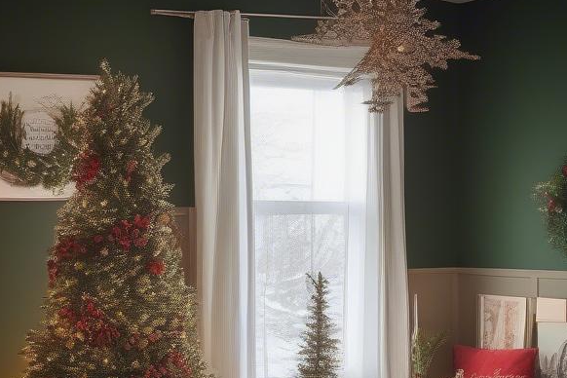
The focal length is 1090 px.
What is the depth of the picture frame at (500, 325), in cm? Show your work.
Edge pixels: (503, 295), (503, 349)
Actual size ≈ 29.2 cm
Apparent size = 349 - 295 = 54 px
Depth = focal length · actual size / apparent size = 1090 · 29.2 / 54 = 589.4 cm
